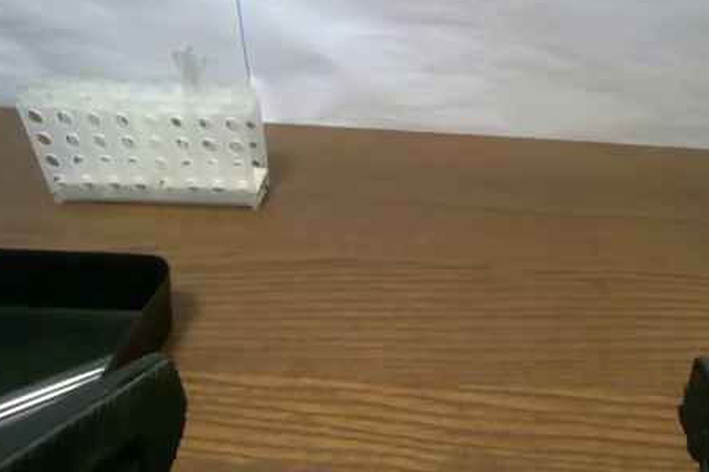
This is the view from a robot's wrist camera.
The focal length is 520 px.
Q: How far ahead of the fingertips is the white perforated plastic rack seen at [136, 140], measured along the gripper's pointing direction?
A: Approximately 13.4 inches.
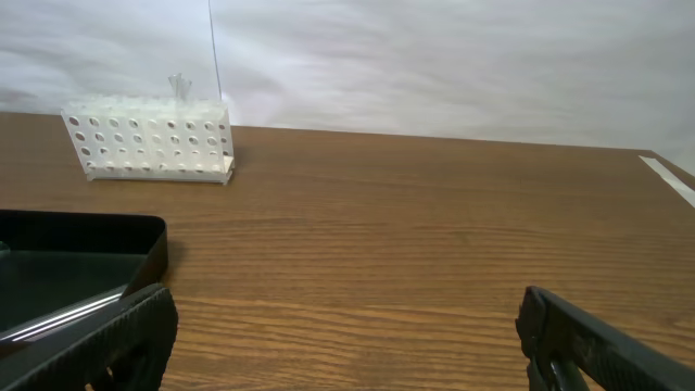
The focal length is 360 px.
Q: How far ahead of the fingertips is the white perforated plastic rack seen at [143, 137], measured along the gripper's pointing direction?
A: Approximately 13.4 inches.
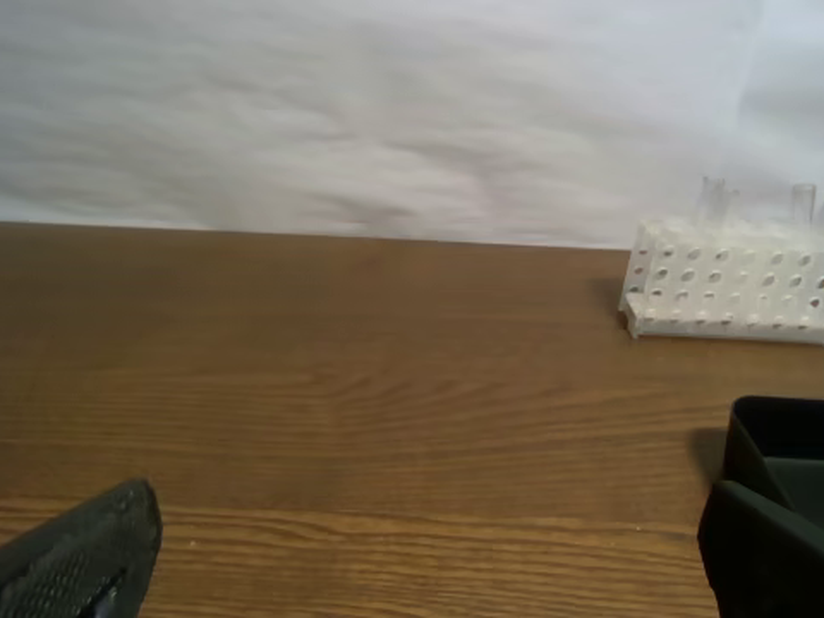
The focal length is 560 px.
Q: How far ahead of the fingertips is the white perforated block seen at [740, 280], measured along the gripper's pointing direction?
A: Approximately 13.9 inches.
